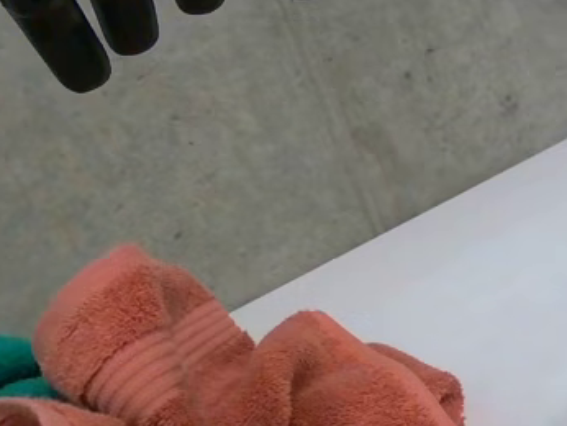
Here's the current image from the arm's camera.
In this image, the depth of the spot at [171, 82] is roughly 0.658 m.
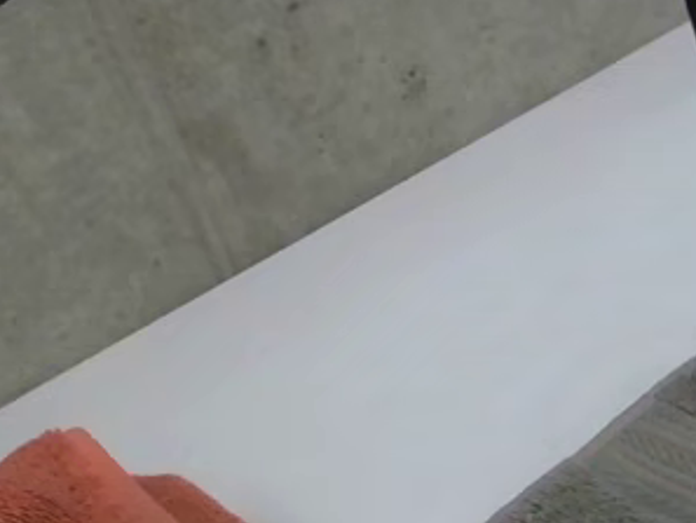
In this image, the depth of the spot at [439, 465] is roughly 0.355 m.
